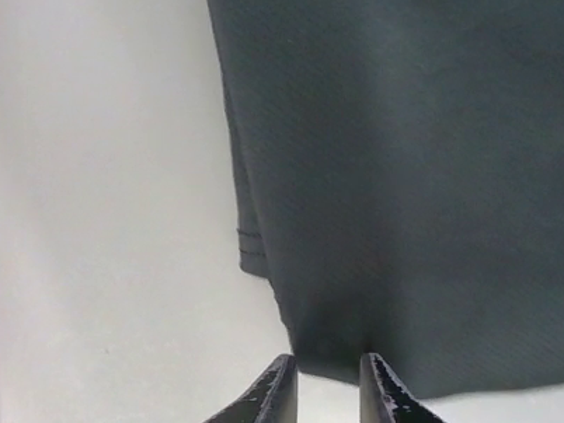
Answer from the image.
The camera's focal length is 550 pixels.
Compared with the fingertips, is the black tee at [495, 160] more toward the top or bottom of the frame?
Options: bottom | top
top
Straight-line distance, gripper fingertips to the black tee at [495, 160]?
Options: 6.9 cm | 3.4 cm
6.9 cm
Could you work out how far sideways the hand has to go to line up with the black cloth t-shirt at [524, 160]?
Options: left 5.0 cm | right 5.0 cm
right 5.0 cm
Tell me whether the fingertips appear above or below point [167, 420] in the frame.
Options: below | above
above
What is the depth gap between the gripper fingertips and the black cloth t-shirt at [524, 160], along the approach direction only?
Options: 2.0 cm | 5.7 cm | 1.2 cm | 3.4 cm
3.4 cm
